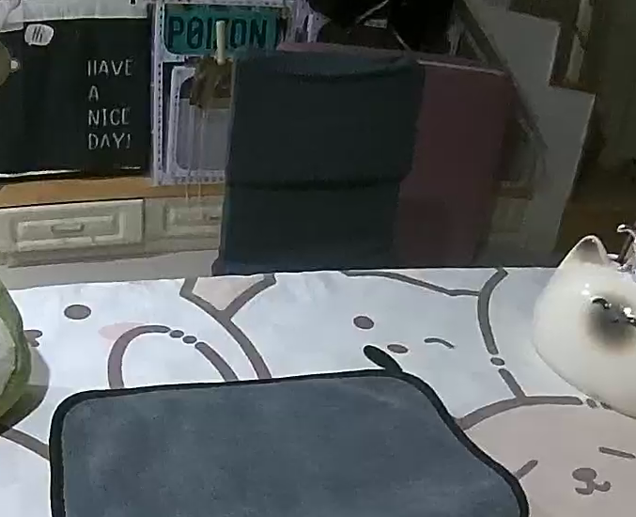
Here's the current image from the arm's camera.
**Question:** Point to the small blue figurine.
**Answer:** small blue figurine not found

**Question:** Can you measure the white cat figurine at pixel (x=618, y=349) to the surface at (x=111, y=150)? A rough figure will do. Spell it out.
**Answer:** one hundred eighty-six centimetres

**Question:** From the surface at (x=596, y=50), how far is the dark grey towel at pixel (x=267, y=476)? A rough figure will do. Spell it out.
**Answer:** two hundred seventy-four centimetres

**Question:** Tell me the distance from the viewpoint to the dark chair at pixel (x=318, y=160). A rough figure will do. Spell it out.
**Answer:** one hundred thirty-four centimetres

